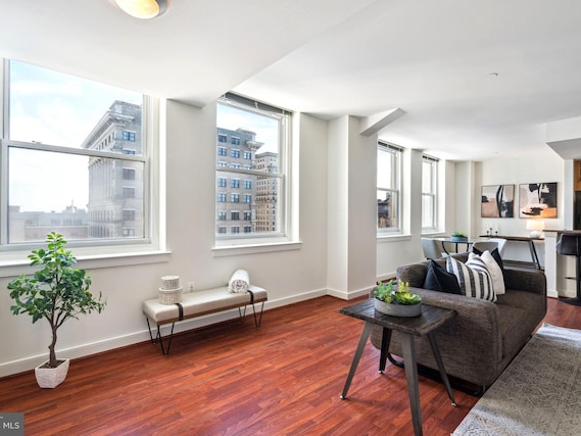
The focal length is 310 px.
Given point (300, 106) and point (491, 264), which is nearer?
point (491, 264)

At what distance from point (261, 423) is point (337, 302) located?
2.58 m

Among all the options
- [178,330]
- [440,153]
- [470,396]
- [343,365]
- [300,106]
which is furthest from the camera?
[440,153]

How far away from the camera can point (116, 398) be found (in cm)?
203

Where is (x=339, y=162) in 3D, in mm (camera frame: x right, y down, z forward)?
(709, -805, 4525)

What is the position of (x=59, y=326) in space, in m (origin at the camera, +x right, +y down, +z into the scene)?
(-1.81, 0.85, 2.34)

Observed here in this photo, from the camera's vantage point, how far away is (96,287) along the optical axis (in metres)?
2.66

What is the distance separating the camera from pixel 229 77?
2.58 m

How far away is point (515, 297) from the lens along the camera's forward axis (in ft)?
9.60

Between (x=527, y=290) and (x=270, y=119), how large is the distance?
137 inches

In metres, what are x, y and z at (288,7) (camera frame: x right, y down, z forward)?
(-0.01, -1.20, 1.76)

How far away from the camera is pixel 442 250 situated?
19.3 ft

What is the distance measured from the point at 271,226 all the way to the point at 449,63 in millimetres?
2648

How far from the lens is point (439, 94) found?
361 centimetres

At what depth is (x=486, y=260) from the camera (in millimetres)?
2999

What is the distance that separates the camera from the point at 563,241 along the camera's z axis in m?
4.36

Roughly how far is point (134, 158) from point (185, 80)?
95cm

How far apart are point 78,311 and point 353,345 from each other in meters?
2.44

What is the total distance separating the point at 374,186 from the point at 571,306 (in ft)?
9.81

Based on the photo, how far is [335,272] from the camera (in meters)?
4.56

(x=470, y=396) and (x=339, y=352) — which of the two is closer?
(x=470, y=396)

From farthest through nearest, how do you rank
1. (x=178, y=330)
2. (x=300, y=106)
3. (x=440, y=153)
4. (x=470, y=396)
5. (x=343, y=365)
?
1. (x=440, y=153)
2. (x=300, y=106)
3. (x=178, y=330)
4. (x=343, y=365)
5. (x=470, y=396)
